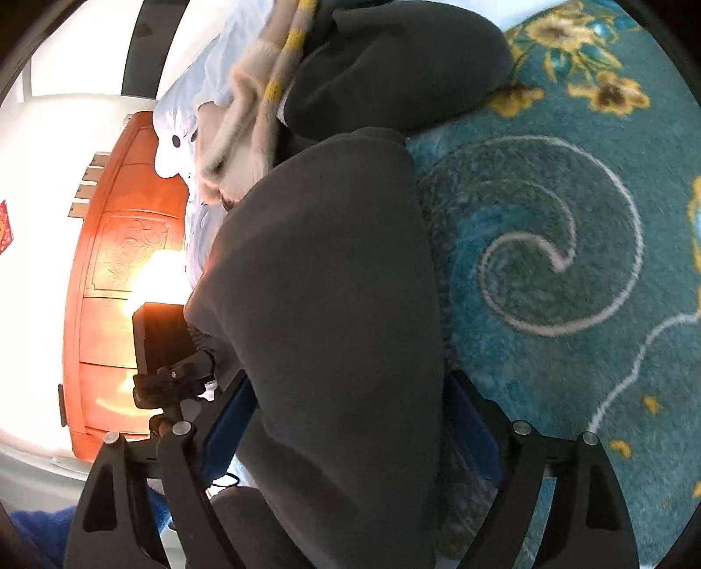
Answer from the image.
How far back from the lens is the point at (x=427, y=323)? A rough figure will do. About 10 cm.
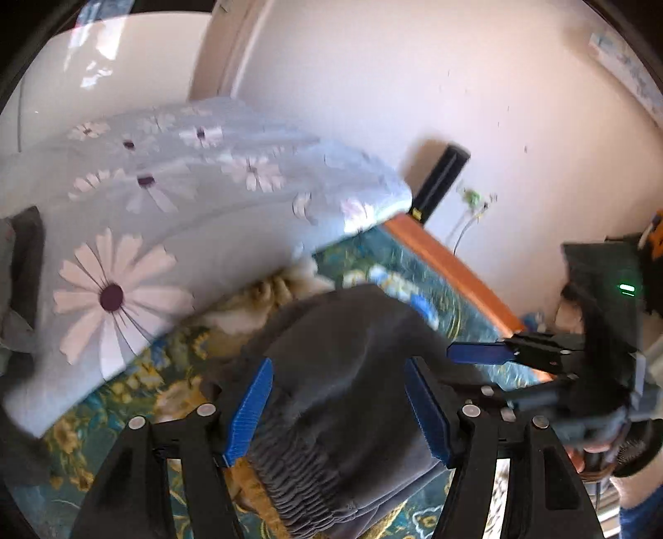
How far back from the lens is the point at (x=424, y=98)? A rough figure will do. About 102 cm.
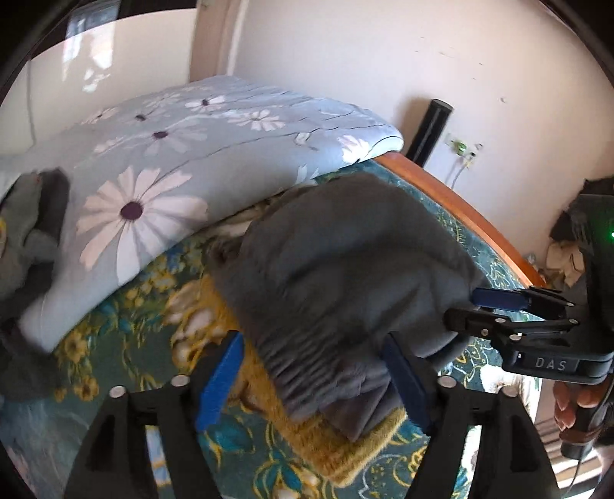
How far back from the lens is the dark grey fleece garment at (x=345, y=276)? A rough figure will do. About 15 cm.
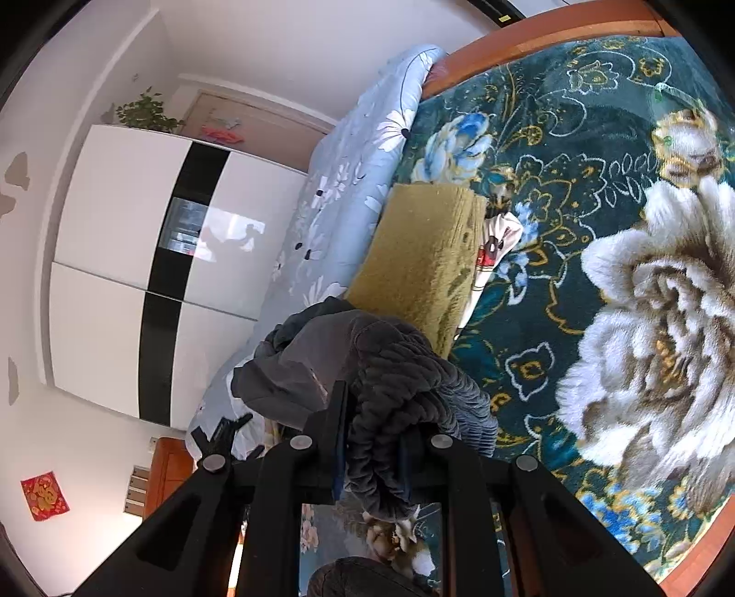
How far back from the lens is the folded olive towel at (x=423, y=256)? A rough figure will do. About 31 cm.
